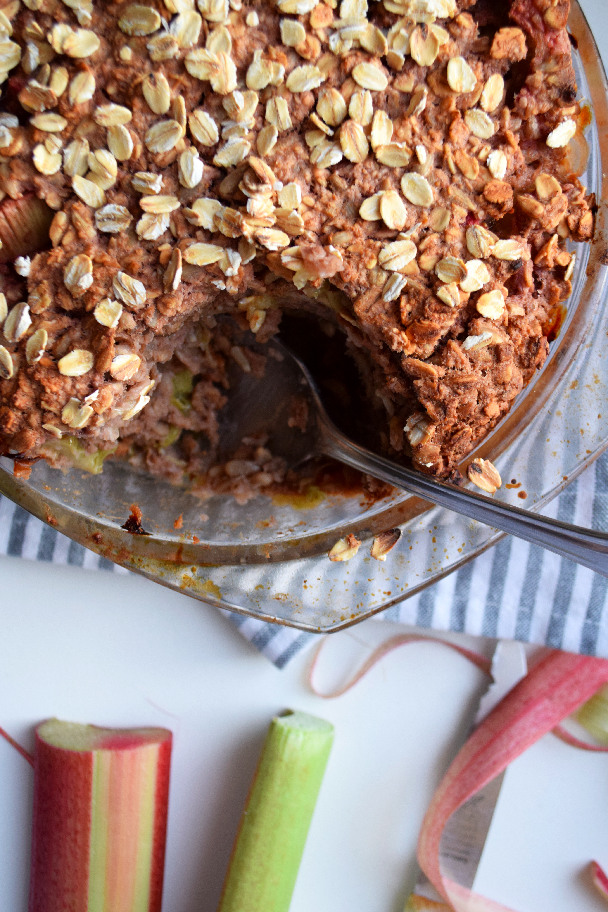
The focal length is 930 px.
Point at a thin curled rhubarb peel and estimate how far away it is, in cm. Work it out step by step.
Location: (383, 653)
Edges: (308, 675), (489, 658)
Size in the image = sqrt((489 - 308)^2 + (675 - 658)^2) = 182 px
True size: about 5.8 cm
Depth = focal length * true size / size in the image = 930 * 5.8 / 182 = 29.6 cm
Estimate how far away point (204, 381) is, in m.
0.27
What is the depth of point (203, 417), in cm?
27.0
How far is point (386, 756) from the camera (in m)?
0.30
